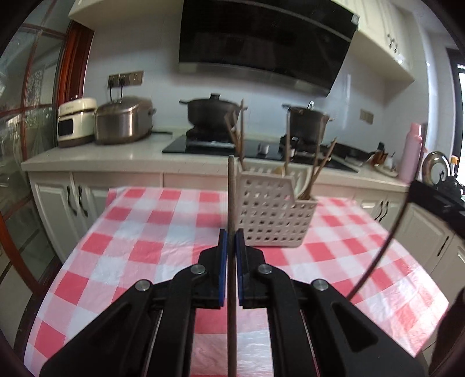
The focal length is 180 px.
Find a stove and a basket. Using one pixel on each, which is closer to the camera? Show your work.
Stove: at (196, 141), depth ≈ 68.6 cm
Basket: at (270, 216), depth ≈ 30.2 cm
Depths: 30.2 < 68.6
Closer to the camera: basket
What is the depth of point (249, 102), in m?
0.98
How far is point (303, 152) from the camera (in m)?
0.76
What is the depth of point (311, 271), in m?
0.28
